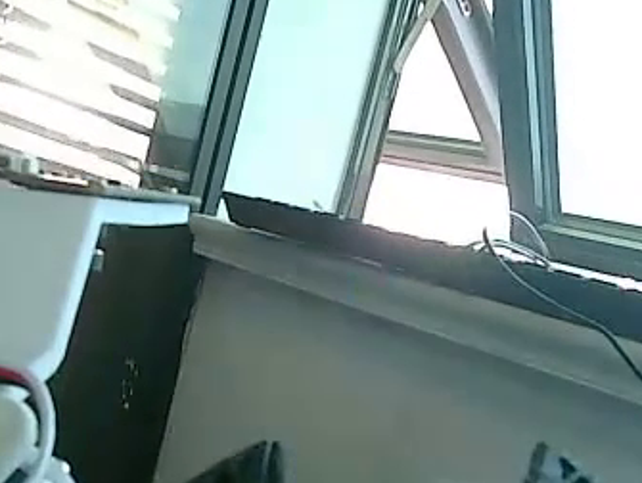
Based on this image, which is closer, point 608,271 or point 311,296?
point 311,296

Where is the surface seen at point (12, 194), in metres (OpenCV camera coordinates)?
(-0.057, -0.008, 0.163)

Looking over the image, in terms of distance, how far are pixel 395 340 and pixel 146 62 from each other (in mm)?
321

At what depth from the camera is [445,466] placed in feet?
1.668

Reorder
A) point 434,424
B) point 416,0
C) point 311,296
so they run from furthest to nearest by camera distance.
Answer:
1. point 416,0
2. point 311,296
3. point 434,424

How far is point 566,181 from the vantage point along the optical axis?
0.942 meters

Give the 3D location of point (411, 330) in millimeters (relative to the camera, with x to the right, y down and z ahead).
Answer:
(57, 56, 539)

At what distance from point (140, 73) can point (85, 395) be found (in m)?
0.258

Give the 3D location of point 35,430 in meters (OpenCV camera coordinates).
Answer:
(-0.044, 0.029, 0.133)

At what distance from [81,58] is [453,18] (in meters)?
0.502

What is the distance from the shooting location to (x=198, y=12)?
72.8 cm

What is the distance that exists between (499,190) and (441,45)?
0.624 ft

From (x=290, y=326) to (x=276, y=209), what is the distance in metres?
0.085

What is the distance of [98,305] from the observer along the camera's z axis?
0.660m

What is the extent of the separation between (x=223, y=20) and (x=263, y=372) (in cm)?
30.4

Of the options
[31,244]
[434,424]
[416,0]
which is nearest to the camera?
[31,244]

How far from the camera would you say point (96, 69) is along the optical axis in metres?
0.681

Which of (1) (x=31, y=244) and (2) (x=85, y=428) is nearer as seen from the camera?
(1) (x=31, y=244)

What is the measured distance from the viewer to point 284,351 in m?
0.619

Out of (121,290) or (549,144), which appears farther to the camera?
(549,144)

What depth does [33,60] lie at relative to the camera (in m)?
0.647

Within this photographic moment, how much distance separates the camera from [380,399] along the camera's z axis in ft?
1.805

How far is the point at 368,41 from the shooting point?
819mm
